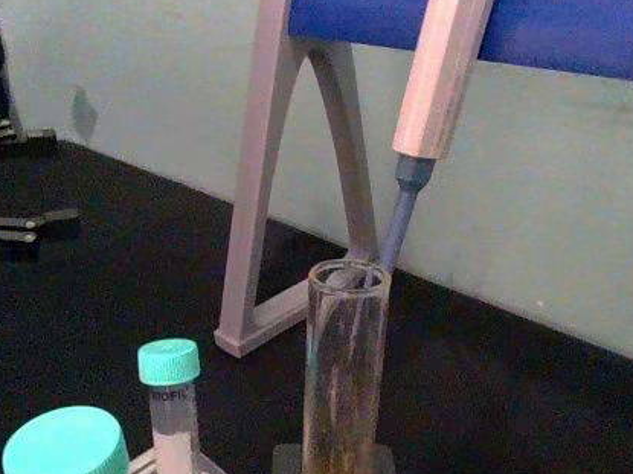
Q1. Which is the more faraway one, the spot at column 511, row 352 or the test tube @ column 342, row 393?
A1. spot at column 511, row 352

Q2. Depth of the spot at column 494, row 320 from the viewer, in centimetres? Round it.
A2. 44

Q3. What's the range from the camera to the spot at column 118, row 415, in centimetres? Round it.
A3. 35

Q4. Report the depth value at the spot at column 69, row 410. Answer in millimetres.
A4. 183

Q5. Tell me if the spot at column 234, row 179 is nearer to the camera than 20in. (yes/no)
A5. no

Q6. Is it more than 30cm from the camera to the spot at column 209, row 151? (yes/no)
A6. yes

